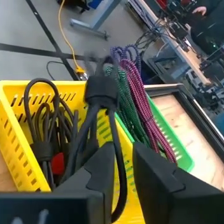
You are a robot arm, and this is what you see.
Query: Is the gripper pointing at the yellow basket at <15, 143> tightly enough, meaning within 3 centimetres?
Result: Nope
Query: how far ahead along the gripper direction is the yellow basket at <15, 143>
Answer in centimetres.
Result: 3.1 centimetres
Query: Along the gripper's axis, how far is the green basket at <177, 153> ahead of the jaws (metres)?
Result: 0.166 metres
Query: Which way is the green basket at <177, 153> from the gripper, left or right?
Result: Right
